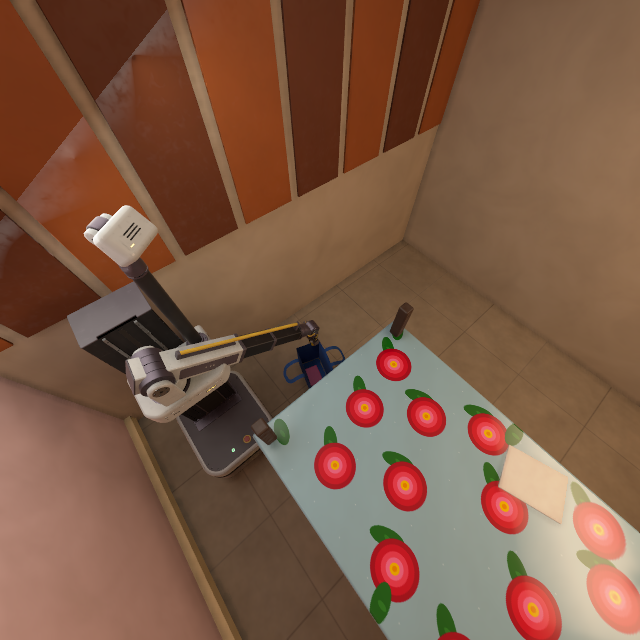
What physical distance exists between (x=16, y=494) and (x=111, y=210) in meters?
1.013

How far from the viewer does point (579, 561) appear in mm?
1043

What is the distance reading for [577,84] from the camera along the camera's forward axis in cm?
141.9

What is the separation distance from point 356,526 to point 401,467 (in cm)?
29.0

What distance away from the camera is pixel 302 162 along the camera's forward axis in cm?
146.6

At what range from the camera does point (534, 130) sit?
1.649m

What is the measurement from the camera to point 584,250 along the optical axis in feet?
5.864

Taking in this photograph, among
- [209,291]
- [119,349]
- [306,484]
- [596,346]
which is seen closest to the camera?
[119,349]

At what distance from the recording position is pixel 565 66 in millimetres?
1417

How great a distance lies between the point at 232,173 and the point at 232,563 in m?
2.091

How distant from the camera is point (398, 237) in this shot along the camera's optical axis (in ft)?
9.446

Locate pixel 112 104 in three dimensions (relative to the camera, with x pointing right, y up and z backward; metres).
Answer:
(-0.633, 0.658, -0.862)

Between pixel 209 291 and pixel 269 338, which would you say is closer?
pixel 269 338

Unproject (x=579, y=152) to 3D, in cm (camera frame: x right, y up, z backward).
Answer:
(142.7, 92.1, -155.3)

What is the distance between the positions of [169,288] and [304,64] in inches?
46.23

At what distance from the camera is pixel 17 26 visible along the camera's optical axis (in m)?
0.669

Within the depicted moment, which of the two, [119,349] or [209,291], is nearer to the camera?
[119,349]

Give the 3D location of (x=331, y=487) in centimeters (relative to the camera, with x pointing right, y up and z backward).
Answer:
(4.8, -69.5, -117.3)

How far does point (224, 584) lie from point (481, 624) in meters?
1.325

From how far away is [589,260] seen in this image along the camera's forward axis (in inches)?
70.72

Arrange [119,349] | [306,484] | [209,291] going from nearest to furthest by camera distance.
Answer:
1. [119,349]
2. [306,484]
3. [209,291]

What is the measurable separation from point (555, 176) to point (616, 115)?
1.133 feet

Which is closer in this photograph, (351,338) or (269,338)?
(269,338)
